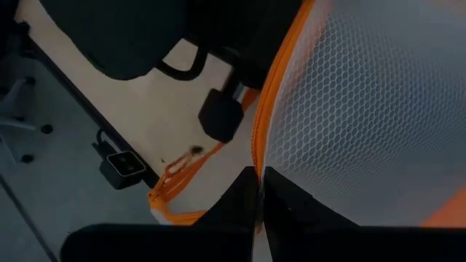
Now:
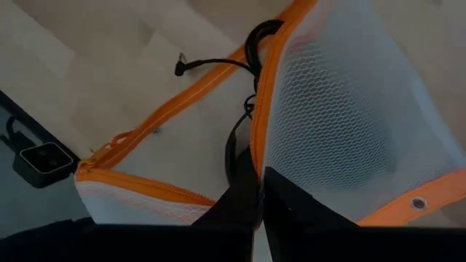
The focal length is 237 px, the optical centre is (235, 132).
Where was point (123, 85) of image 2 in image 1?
[194, 100]
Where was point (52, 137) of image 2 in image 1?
[129, 146]
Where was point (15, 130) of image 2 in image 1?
[103, 139]
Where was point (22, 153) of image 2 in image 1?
[108, 157]
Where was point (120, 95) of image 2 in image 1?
[190, 109]
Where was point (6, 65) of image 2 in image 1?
[102, 87]
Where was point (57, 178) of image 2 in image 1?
[132, 182]
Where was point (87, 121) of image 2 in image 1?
[159, 133]
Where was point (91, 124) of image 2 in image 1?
[163, 135]
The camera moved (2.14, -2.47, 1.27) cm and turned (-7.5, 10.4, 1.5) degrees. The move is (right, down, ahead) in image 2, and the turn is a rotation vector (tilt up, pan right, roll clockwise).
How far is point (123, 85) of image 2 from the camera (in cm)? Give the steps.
In image 1: (194, 100)
Lens distortion: small
Without the rotation = (194, 100) rotated by (7.5, -10.4, -1.5) degrees = (145, 67)
Parallax in x = 145 - 123 = 22 px
Pixels from centre = 145 - 235 = -90 px
Depth = (focal length * move right - pixels from centre * move ahead) / parallax = (237 * 2.14 - (-90) * 1.27) / 22 = (507.18 - (-114.3)) / 22 = 621.48 / 22 = 28.2 cm
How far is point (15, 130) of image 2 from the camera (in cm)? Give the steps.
In image 1: (103, 139)
Lens distortion: small
Without the rotation = (103, 139) rotated by (7.5, -10.4, -1.5) degrees = (39, 111)
Parallax in x = 39 - 15 = 24 px
Pixels from centre = 39 - 235 = -196 px
Depth = (focal length * move right - pixels from centre * move ahead) / parallax = (237 * 2.14 - (-196) * 1.27) / 24 = (507.18 - (-248.92)) / 24 = 756.1 / 24 = 31.5 cm
